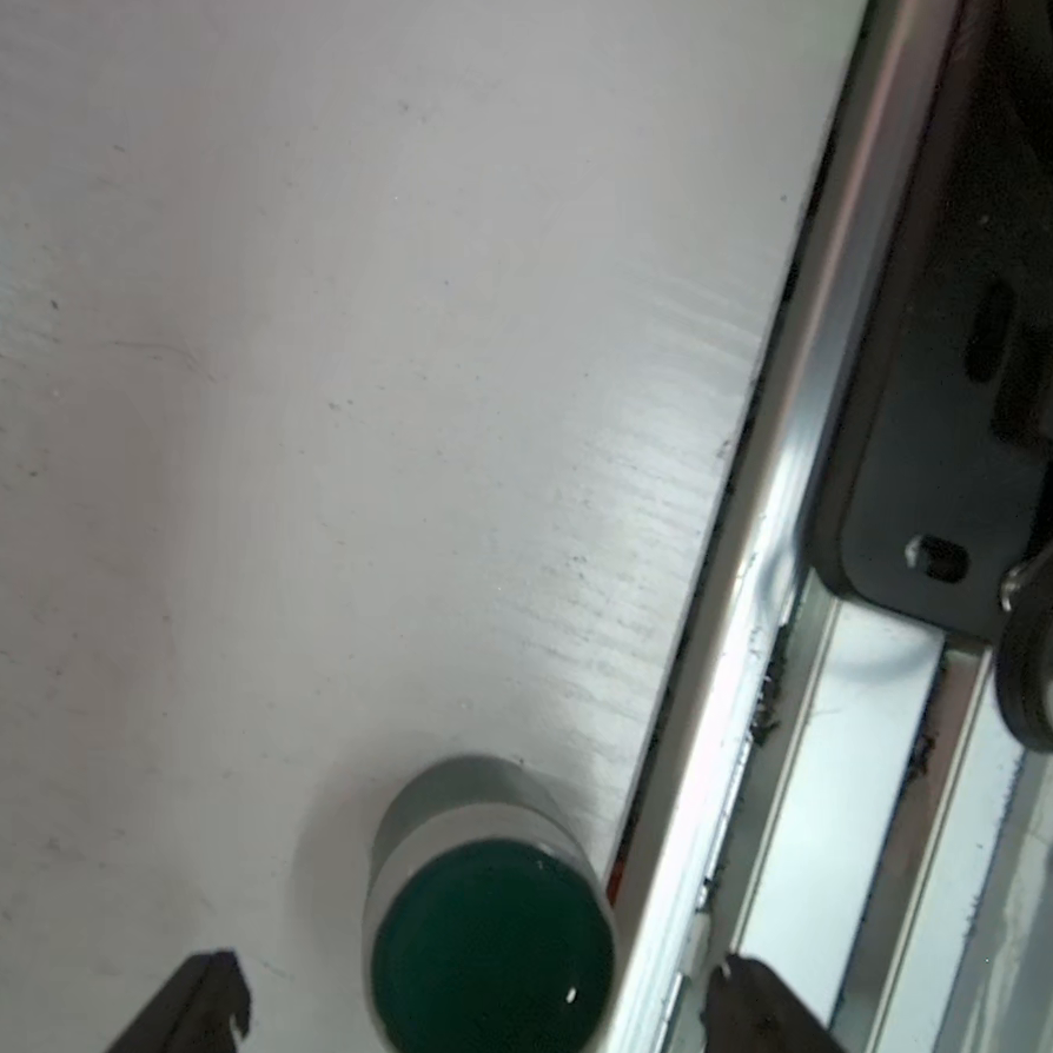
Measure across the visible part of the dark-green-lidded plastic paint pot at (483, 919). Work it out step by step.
Real size ≈ 3.1 cm
Edges: (365, 928), (611, 928)
Apparent size = 611 - 365 = 246 px
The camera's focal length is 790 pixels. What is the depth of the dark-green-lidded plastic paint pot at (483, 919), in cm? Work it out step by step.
Distance from the camera = focal length · real size / apparent size = 790 · 3.1 / 246 = 10.0 cm
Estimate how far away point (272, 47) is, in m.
0.124
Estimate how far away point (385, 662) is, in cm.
12.9
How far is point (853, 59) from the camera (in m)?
0.134
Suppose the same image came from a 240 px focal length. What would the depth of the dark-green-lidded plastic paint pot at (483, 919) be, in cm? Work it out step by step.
Distance from the camera = focal length · real size / apparent size = 240 · 3.1 / 246 = 3.0 cm
